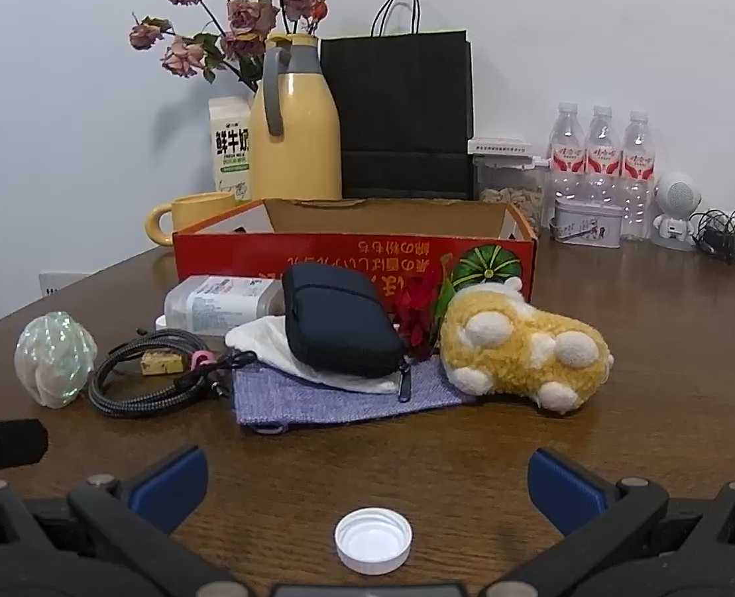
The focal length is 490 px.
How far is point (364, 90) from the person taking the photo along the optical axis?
2.496 ft

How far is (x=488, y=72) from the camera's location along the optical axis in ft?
2.58

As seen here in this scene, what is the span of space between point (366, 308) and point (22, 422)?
21.7 centimetres

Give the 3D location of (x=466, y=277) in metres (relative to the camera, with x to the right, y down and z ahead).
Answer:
(0.081, -0.018, 0.399)

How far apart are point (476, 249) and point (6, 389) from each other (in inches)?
15.38

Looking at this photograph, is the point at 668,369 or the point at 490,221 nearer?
the point at 668,369

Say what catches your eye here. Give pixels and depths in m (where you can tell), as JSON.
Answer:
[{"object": "white cap", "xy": [374, 540], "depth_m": 0.174}, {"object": "coiled braided cable", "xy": [150, 379]}, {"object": "crumpled iridescent bag", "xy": [54, 359], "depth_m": 0.270}, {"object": "red cardboard box", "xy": [356, 253], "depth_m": 0.409}, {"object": "yellow plush toy", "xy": [521, 349], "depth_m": 0.262}, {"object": "dark zip case", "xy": [339, 319], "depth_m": 0.293}]

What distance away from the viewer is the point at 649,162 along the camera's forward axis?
700mm

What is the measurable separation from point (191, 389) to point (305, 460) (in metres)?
0.09

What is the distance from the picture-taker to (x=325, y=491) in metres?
0.21

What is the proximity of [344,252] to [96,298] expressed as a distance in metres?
0.30

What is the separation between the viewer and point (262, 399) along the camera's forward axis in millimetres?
263

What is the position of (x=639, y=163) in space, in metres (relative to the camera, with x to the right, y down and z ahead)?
(0.448, -0.231, 0.706)

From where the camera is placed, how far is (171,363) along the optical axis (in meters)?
0.32

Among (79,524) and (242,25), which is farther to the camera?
(242,25)

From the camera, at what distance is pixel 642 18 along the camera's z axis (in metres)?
0.66

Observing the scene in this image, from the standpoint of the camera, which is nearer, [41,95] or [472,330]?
[472,330]

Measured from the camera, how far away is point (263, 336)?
299 millimetres
